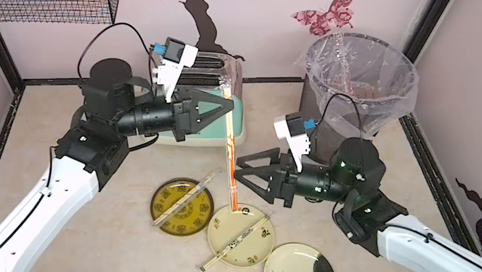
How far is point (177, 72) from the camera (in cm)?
59.6
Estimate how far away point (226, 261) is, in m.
0.870
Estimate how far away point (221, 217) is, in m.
0.935
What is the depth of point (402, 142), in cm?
110.0
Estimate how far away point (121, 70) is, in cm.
55.1
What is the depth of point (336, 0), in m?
1.098
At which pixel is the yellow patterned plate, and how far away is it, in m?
(194, 214), 0.953 m
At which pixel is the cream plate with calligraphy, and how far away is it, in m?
(234, 222), 0.926 m
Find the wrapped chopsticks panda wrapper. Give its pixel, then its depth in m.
(262, 221), 0.924 m
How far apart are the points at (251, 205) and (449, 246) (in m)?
0.476
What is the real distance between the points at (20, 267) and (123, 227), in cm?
50.1
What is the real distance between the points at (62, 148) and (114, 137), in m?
0.074
